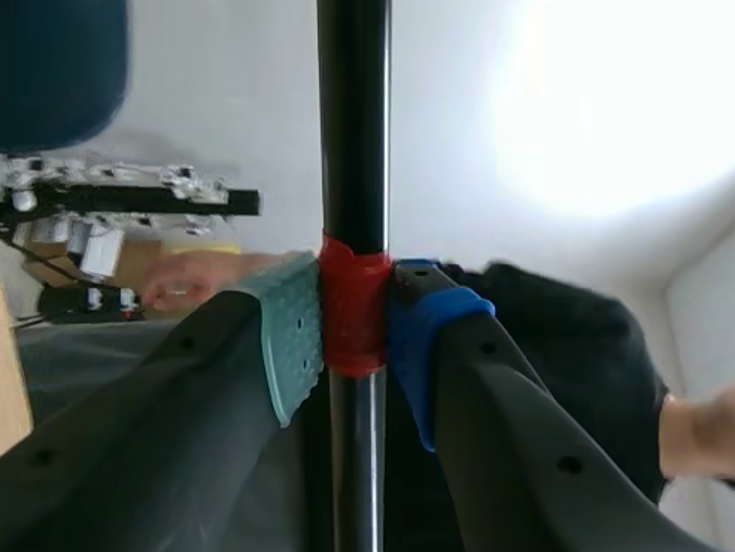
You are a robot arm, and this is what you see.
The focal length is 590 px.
- distance camera to the rod at (354,100): 0.3 feet.
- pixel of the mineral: Mineral not found.
